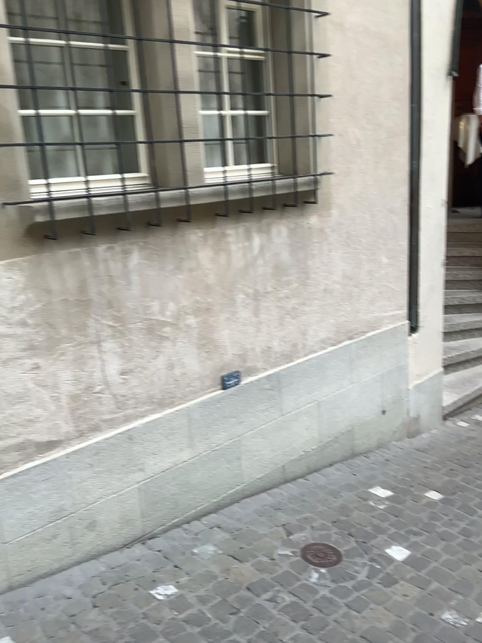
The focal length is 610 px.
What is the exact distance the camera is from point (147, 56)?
2.56 m

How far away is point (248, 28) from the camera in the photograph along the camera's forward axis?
302 centimetres

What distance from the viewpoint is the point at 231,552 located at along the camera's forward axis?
8.95 feet

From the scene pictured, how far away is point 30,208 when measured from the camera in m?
2.22

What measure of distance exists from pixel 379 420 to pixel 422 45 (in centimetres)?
235

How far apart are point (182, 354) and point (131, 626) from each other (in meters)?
1.13

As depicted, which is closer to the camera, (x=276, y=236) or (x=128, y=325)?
(x=128, y=325)

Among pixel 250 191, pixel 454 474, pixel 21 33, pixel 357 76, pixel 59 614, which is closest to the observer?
pixel 21 33

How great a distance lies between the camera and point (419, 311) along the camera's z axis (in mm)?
4098

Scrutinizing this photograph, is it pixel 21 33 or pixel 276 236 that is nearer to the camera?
pixel 21 33

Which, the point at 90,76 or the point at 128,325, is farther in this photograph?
the point at 128,325

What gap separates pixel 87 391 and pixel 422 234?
2.50 metres

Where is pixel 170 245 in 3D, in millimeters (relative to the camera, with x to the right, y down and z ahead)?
(-309, -335, 2690)

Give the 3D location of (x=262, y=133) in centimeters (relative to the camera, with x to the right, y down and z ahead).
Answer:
(11, -98, 318)

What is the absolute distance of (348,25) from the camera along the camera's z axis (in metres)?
3.17

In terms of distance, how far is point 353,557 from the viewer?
2.73 meters

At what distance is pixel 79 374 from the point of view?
2.48m

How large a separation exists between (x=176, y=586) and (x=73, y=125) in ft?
6.22

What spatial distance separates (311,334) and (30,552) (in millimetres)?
1784

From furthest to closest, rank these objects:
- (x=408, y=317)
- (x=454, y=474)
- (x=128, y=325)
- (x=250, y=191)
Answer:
1. (x=408, y=317)
2. (x=454, y=474)
3. (x=250, y=191)
4. (x=128, y=325)

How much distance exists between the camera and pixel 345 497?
3265 millimetres

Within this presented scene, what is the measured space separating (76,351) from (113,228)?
1.70 ft

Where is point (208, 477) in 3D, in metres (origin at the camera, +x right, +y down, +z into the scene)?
(-0.16, 0.77, 3.03)
